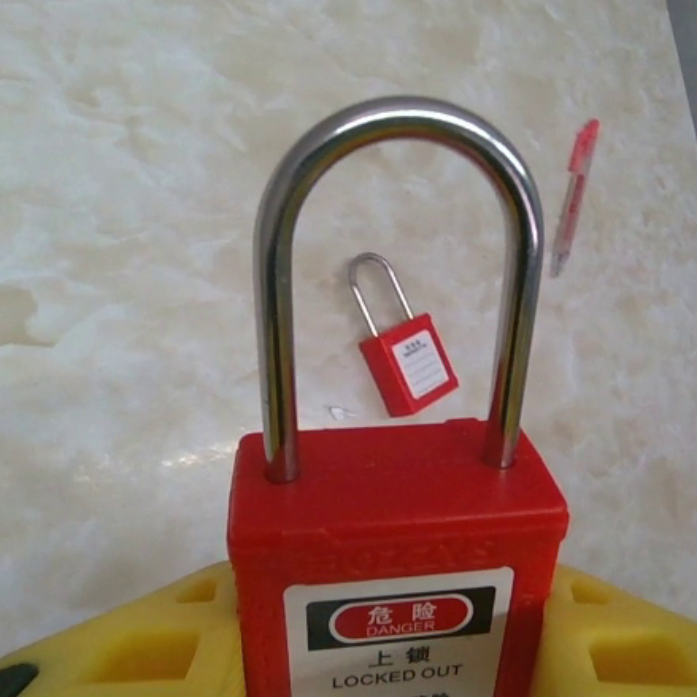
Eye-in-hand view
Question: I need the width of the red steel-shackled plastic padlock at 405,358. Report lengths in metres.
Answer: 0.041 m

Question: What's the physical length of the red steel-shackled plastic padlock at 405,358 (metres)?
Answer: 0.091 m

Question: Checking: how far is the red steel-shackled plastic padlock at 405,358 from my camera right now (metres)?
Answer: 0.327 m

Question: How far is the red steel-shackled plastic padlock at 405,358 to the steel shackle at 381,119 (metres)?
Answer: 0.271 m

